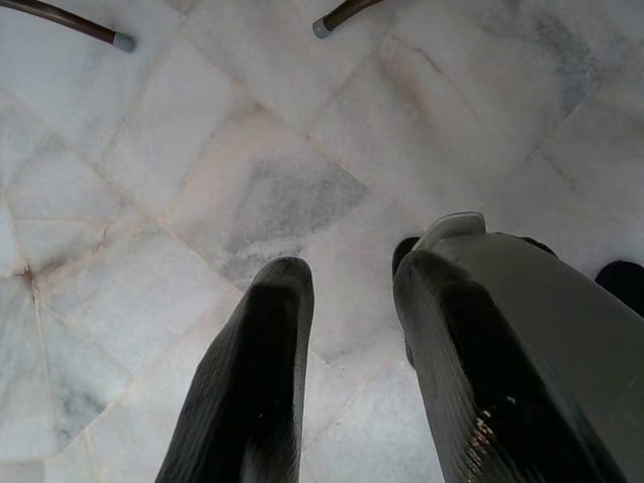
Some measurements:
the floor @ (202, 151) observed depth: 67.2cm
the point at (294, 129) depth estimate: 65.0cm
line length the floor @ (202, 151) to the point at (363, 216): 28.5cm
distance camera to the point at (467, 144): 61.8cm
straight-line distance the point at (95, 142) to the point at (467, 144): 61.8cm
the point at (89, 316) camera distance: 70.8cm
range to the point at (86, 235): 70.8cm
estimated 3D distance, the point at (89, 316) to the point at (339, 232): 46.1cm
